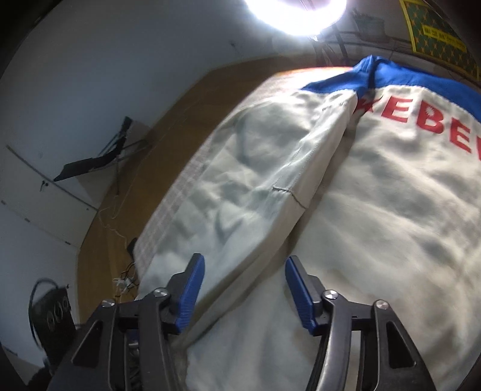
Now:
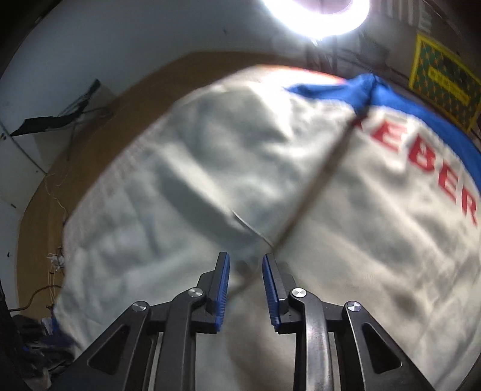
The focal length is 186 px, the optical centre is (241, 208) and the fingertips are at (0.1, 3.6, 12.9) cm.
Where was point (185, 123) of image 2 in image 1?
[229, 139]
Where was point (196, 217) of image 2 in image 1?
[254, 206]
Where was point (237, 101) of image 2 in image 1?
[264, 112]
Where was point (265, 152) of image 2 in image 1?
[295, 146]
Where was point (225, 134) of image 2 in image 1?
[262, 140]
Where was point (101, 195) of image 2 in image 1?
[167, 213]
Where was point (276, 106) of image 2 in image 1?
[295, 108]
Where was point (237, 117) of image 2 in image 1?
[267, 125]
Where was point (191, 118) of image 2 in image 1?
[232, 133]
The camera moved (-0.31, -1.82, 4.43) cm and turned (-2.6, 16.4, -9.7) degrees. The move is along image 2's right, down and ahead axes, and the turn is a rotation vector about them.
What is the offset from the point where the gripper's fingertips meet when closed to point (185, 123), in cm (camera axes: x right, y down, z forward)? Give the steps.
In image 1: (229, 139)
Lens distortion: too large to triangulate
Depth: about 23.8 cm
Right of the camera: about -8.0 cm
Down from the camera: about -12.1 cm
From the fingertips = (right, down, depth) - fingertips = (-8.0, -12.1, 23.8) - (0.1, 3.6, 12.9) = (-8.1, -15.7, 10.9) cm
Would the fingertips close on that exact spot? no
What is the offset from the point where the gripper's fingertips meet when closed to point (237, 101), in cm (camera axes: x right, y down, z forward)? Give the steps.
In image 1: (264, 112)
Lens distortion: too large to triangulate
Depth: about 21.3 cm
Right of the camera: about -0.4 cm
Down from the camera: about -13.9 cm
From the fingertips = (right, down, depth) - fingertips = (-0.4, -13.9, 21.3) - (0.1, 3.6, 12.9) = (-0.5, -17.5, 8.4) cm
Would the fingertips close on that exact spot? no
